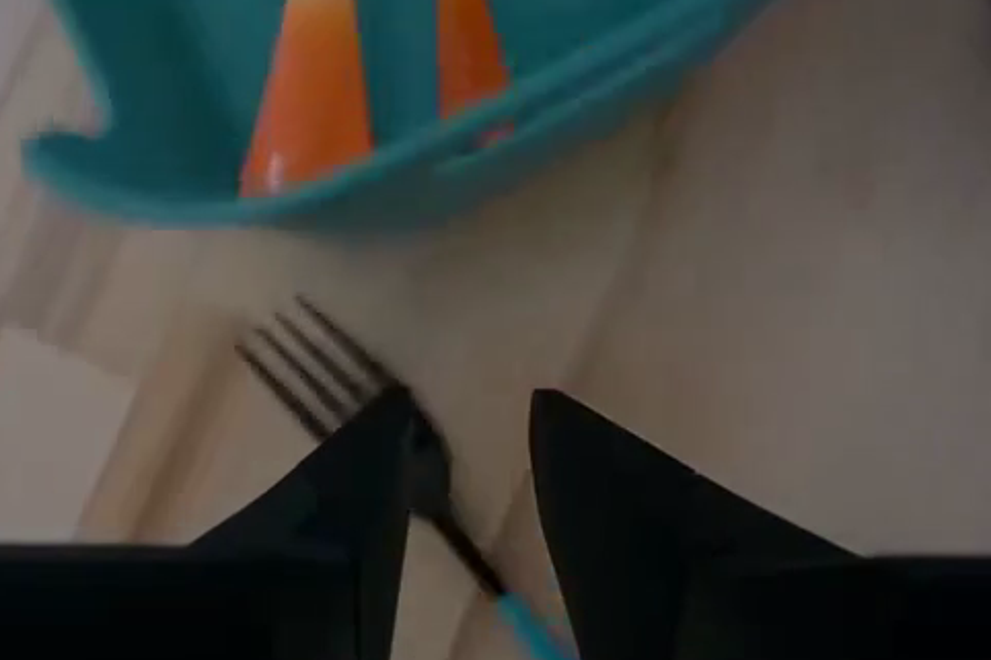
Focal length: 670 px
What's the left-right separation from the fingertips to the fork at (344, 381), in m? left 0.028 meters
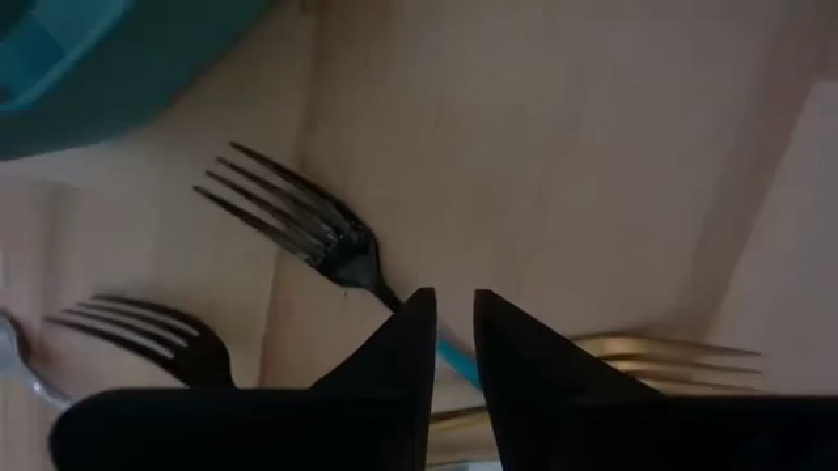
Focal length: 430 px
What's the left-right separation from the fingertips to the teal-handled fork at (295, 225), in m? left 0.050 meters
